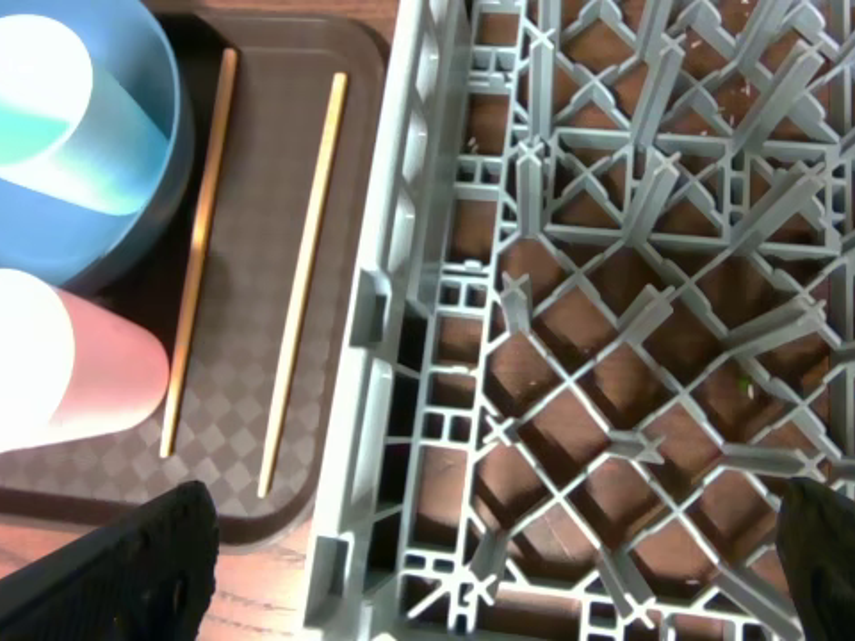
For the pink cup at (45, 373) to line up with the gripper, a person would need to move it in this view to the right.
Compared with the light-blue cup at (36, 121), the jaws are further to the right in the image.
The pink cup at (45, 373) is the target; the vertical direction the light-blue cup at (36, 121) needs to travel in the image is down.
